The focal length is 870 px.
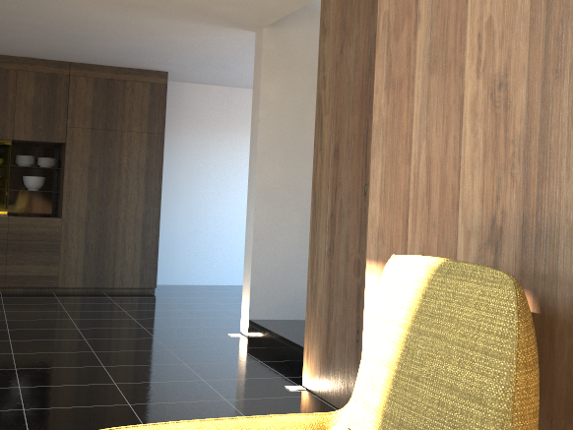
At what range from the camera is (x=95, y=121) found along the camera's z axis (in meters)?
10.5

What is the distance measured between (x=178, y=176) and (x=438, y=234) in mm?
9489

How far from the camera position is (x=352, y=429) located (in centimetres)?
211

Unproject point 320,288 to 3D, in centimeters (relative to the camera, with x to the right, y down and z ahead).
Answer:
(22, 46, 550)

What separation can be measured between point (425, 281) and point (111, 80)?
9.06 metres

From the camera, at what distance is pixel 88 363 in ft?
20.5

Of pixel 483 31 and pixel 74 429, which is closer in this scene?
pixel 483 31

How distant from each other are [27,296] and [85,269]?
0.82m

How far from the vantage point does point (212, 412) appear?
4980 mm

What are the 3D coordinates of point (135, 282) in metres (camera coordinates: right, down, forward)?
(-1.81, 0.81, 10.70)

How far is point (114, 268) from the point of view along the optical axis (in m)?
10.6

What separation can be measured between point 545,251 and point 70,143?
29.7 feet

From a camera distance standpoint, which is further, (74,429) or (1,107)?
(1,107)

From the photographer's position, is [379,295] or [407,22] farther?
[407,22]

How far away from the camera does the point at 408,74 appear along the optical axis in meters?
2.64

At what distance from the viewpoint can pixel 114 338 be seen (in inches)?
288

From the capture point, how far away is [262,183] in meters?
7.64

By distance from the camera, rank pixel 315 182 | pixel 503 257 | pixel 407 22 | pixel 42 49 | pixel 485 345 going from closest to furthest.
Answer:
1. pixel 485 345
2. pixel 503 257
3. pixel 407 22
4. pixel 315 182
5. pixel 42 49

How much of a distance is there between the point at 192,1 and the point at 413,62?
4.41 m

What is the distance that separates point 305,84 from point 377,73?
489 centimetres

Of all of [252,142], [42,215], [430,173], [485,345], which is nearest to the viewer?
[485,345]

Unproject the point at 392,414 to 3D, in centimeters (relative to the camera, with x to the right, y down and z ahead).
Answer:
(23, 43, 191)

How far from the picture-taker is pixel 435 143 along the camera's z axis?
2.46 metres
